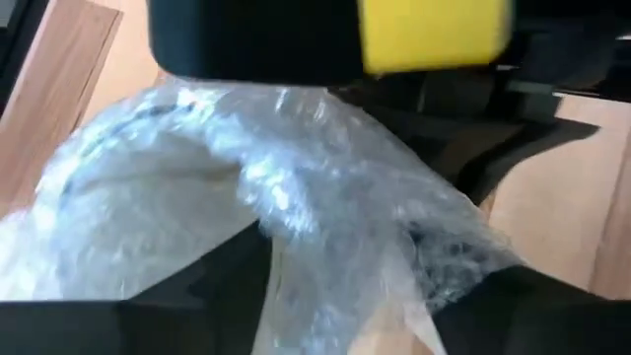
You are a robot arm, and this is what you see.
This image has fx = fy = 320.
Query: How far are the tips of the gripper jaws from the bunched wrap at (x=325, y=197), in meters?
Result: about 0.024 meters
